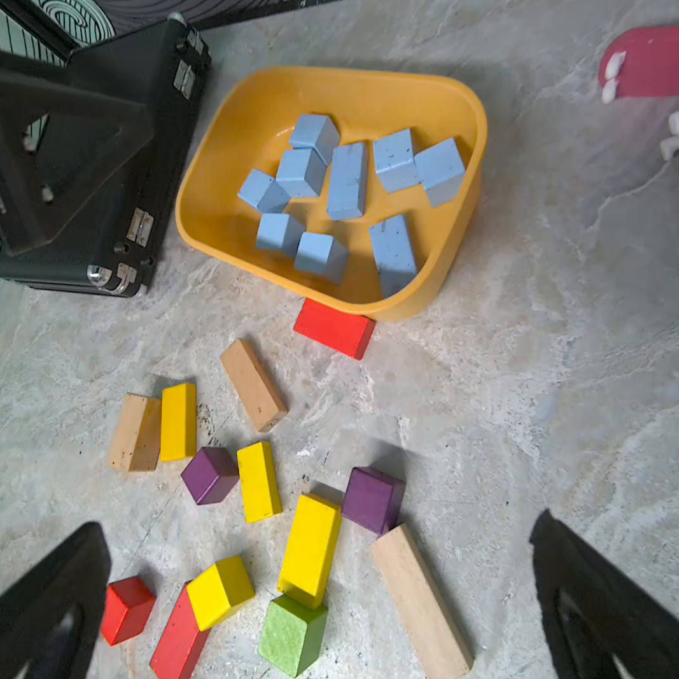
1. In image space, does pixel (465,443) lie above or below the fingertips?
above
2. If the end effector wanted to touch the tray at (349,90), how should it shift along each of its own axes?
right 29 millimeters; up 75 millimeters; forward 320 millimeters
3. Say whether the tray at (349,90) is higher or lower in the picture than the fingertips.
higher
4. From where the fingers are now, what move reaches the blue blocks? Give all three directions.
right 28 millimeters; up 10 millimeters; forward 305 millimeters
